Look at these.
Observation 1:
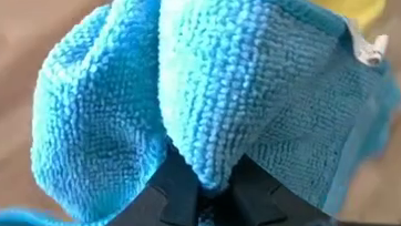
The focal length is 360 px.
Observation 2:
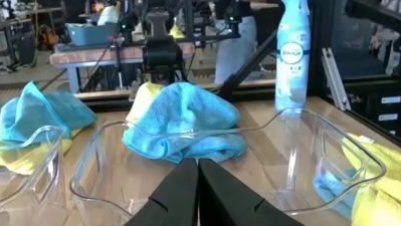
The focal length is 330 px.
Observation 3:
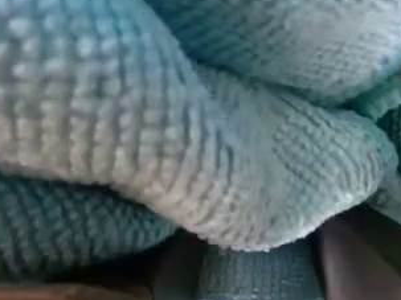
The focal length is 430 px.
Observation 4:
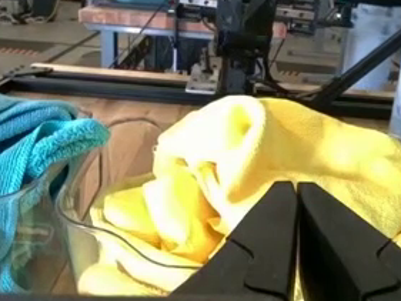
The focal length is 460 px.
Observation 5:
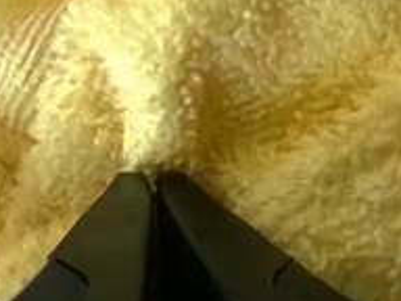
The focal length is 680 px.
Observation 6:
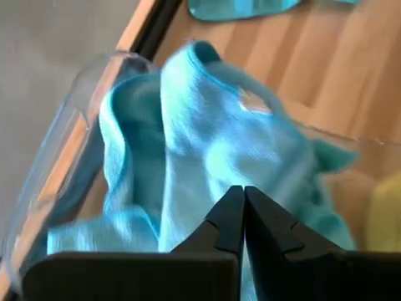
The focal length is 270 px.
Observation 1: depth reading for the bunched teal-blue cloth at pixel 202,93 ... 84mm
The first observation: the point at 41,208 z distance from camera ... 330mm
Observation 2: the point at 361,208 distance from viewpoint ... 313mm
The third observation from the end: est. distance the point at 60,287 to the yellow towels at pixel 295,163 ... 199mm
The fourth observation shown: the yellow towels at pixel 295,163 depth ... 274mm
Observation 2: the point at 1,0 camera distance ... 4089mm
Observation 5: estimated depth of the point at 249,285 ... 71mm
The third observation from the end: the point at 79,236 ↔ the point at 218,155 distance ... 103mm
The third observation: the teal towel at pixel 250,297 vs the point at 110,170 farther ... the teal towel at pixel 250,297
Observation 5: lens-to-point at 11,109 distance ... 106mm
